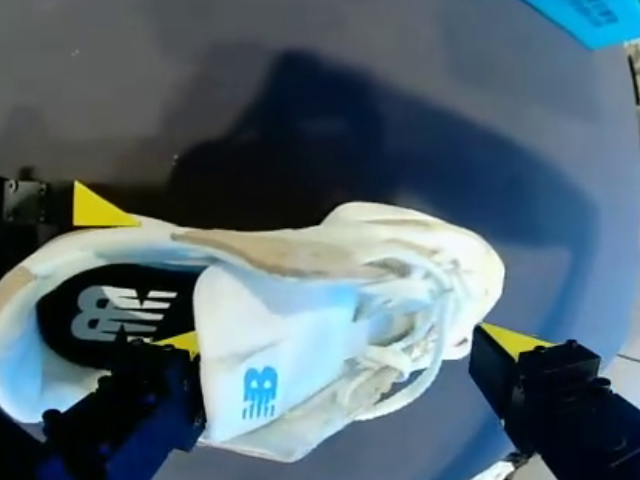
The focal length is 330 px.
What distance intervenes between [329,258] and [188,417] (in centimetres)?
6.6

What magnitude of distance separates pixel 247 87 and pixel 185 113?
0.041 metres

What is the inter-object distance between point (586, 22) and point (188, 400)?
555mm

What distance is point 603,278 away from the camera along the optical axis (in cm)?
39.1

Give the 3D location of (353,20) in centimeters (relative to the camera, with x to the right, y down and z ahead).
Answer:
(2.1, -15.8, 19.6)

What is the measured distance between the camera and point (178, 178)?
0.578 ft

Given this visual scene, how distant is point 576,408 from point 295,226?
0.178 m

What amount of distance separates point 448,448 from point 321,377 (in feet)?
0.971

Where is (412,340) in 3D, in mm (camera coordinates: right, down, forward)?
(41, 47, 141)

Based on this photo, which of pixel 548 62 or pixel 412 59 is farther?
pixel 548 62

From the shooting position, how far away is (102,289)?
0.134m

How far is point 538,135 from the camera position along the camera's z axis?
28.1 centimetres

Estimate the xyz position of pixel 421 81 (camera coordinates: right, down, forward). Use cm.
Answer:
(7.8, -12.3, 22.2)

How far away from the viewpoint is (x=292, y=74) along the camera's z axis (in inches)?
7.44

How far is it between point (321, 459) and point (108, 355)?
0.642ft

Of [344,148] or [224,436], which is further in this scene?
[344,148]

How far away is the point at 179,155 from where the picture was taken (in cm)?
17.4

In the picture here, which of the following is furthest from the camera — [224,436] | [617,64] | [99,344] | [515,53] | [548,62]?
[617,64]

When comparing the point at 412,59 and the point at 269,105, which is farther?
the point at 412,59

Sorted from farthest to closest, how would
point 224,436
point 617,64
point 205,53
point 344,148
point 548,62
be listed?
1. point 617,64
2. point 548,62
3. point 344,148
4. point 205,53
5. point 224,436

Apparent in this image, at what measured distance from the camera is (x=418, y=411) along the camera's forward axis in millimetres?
265

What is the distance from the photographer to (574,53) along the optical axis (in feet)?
0.999

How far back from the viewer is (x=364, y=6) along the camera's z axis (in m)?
0.197
